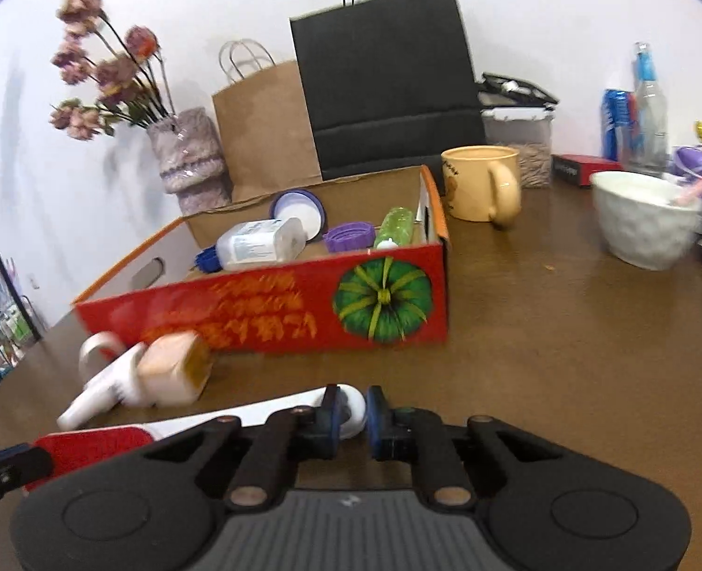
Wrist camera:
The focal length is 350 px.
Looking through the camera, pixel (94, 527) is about 3 cm away.
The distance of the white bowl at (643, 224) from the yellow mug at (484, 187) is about 18 cm.
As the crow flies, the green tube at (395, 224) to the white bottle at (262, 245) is 14 cm.
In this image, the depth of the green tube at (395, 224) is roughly 34 cm.
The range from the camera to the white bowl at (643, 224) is 20 cm.
